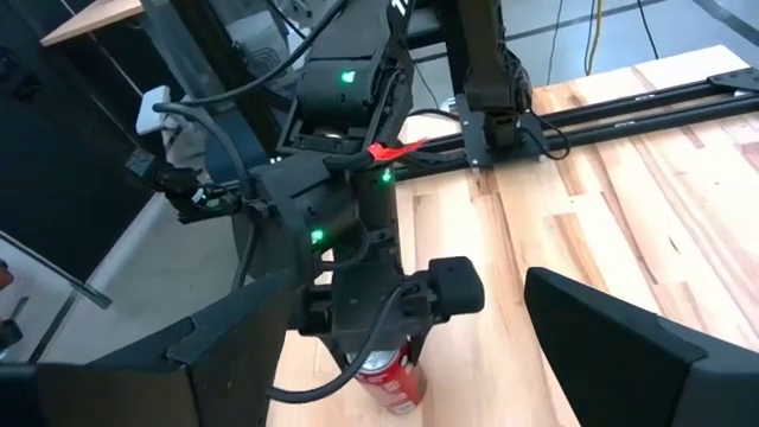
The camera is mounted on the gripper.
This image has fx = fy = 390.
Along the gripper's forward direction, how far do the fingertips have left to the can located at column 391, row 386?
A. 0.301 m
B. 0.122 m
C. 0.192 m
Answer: C
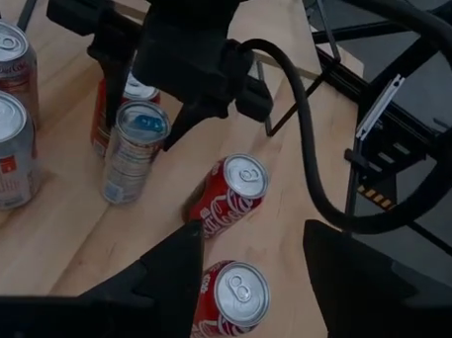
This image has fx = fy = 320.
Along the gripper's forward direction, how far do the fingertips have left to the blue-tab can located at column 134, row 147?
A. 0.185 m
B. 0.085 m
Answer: A
